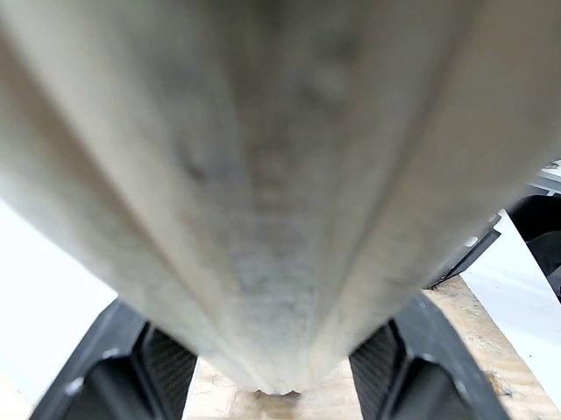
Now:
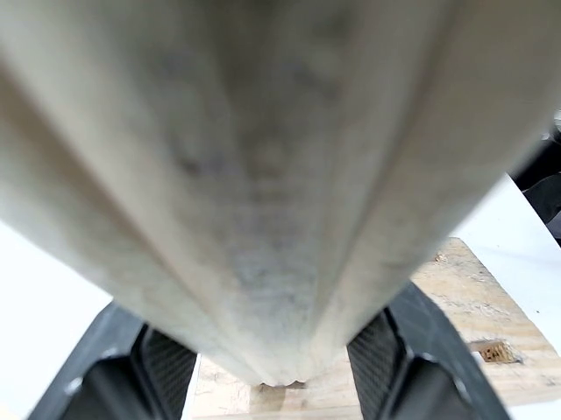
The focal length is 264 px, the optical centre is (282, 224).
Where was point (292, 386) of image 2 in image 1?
[288, 395]
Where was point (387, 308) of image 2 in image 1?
[392, 322]
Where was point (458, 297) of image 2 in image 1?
hidden
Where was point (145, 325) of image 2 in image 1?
on the gripper
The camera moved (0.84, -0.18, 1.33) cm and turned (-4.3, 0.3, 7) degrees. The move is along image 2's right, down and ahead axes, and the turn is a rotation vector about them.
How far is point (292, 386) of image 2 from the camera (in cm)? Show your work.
In image 1: (288, 395)
Lens distortion: small
Corrected for the turn = (288, 395) rotated by (4.3, -0.3, -7) degrees = (305, 366)
Parallax in y = 366 - 386 = -20 px
Pixels from centre = 366 - 224 = 142 px
Depth = (focal length * move down - pixels from centre * move ahead) / parallax = (264 * (-0.18) - 142 * 1.33) / (-20) = (-47.52 - 188.86) / (-20) = -236.38 / (-20) = 11.8 cm
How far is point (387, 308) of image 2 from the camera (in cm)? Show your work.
In image 1: (392, 322)
Lens distortion: small
Corrected for the turn = (392, 322) rotated by (4.3, -0.3, -7) degrees = (398, 286)
Parallax in y = 286 - 308 = -22 px
Pixels from centre = 286 - 224 = 62 px
Depth = (focal length * move down - pixels from centre * move ahead) / parallax = (264 * (-0.18) - 62 * 1.33) / (-22) = (-47.52 - 82.46) / (-22) = -129.98 / (-22) = 5.9 cm
